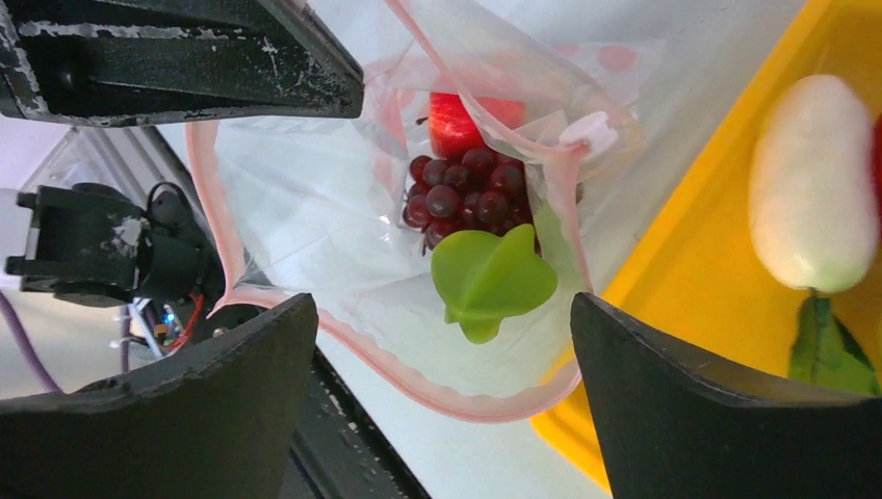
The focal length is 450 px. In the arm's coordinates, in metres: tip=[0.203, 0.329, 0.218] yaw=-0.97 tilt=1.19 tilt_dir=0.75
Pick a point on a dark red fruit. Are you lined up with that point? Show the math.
Dark red fruit: pixel (448, 202)
Going straight down, the gripper lands at: (539, 345)
Offset right in the picture ≈ -0.039 m
Offset up in the picture ≈ 0.085 m
Picture right, in the arm's axes = (cos(yaw), sin(yaw)) = (cos(-0.97), sin(-0.97)) = (0.565, -0.825)
Picture up, in the arm's axes = (-sin(yaw), cos(yaw)) = (0.825, 0.565)
Move = offset right · picture right + offset up · picture up = -0.039 · (0.565, -0.825) + 0.085 · (0.825, 0.565) = (0.048, 0.080) m
New position = tip + move = (0.203, 0.329) + (0.048, 0.080) = (0.251, 0.409) m
Distance to move = √(0.048² + 0.080²) = 0.093 m
Lined up (within 0.02 m)? 0.093 ≥ 0.02, so no
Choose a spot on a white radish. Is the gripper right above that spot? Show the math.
White radish: pixel (812, 198)
Going straight down, the gripper lands at: (539, 345)
Offset right in the picture ≈ 0.164 m
Offset up in the picture ≈ 0.071 m
Picture right, in the arm's axes = (cos(yaw), sin(yaw)) = (cos(-0.97), sin(-0.97)) = (0.565, -0.825)
Picture up, in the arm's axes = (-sin(yaw), cos(yaw)) = (0.825, 0.565)
Move = offset right · picture right + offset up · picture up = 0.164 · (0.565, -0.825) + 0.071 · (0.825, 0.565) = (0.151, -0.095) m
New position = tip + move = (0.203, 0.329) + (0.151, -0.095) = (0.354, 0.234) m
Distance to move = √(0.151² + (-0.095)²) = 0.178 m
Lined up (within 0.02 m)? 0.178 ≥ 0.02, so no
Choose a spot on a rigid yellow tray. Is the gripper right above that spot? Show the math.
Rigid yellow tray: pixel (693, 285)
Going straight down, the gripper lands at: (539, 345)
Offset right in the picture ≈ 0.106 m
Offset up in the picture ≈ 0.036 m
Picture right, in the arm's axes = (cos(yaw), sin(yaw)) = (cos(-0.97), sin(-0.97)) = (0.565, -0.825)
Picture up, in the arm's axes = (-sin(yaw), cos(yaw)) = (0.825, 0.565)
Move = offset right · picture right + offset up · picture up = 0.106 · (0.565, -0.825) + 0.036 · (0.825, 0.565) = (0.090, -0.067) m
New position = tip + move = (0.203, 0.329) + (0.090, -0.067) = (0.293, 0.262) m
Distance to move = √(0.090² + (-0.067)²) = 0.112 m
Lined up (within 0.02 m)? 0.112 ≥ 0.02, so no
